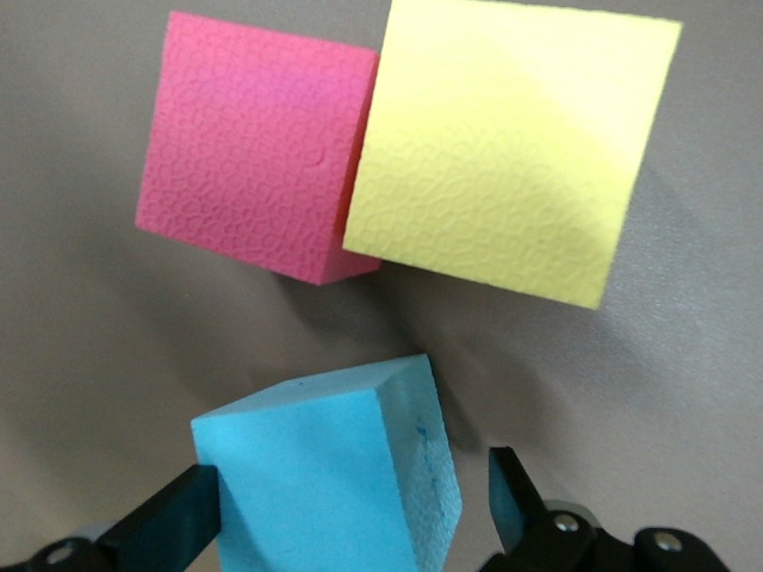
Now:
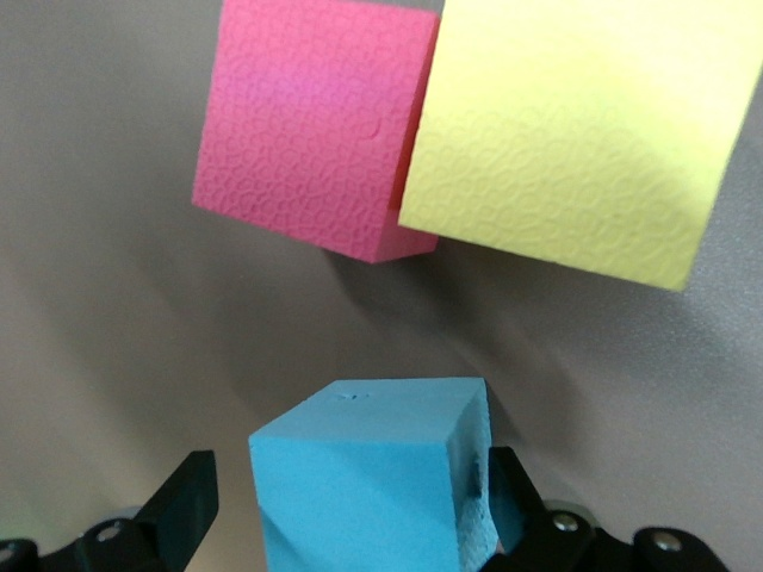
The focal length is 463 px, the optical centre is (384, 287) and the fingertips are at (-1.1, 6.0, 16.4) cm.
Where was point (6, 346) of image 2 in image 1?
out of view
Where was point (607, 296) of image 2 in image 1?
[538, 311]
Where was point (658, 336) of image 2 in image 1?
[585, 346]
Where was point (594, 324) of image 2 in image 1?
[528, 336]
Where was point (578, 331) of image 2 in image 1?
[515, 344]
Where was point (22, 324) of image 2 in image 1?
out of view
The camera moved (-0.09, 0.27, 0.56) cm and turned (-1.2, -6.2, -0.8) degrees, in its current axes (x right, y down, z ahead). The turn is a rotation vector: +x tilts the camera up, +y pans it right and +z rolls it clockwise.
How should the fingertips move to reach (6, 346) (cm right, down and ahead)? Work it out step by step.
Same point in image 1: out of view, so can't triangulate
Estimated depth ≈ 26.3 cm
Right of the camera ≈ -21.7 cm
Down from the camera ≈ 3.4 cm
From the fingertips = (right, down, depth) − fingertips = (-21.7, 3.4, 26.3) − (-1.1, 6.0, 16.4) = (-20.6, -2.6, 9.9) cm
Would closing now pinch that exact spot? no
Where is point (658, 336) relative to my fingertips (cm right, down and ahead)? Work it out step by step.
Same point in image 1: (585, 346)
Lens distortion: small, but the point shifts too little to triangulate reliably
Estimated depth ≈ 14.6 cm
Right of the camera = (x − centre x) × depth / focal length = (658 − 384) × 14.6 / 463 = 8.6 cm
Down from the camera = (y − centre y) × depth / focal length = (336 − 287) × 14.6 / 463 = 1.5 cm
From the fingertips = (right, down, depth) − fingertips = (8.6, 1.5, 14.6) − (-1.1, 6.0, 16.4) = (9.7, -4.5, -1.8) cm
Would closing now pinch that exact spot? no
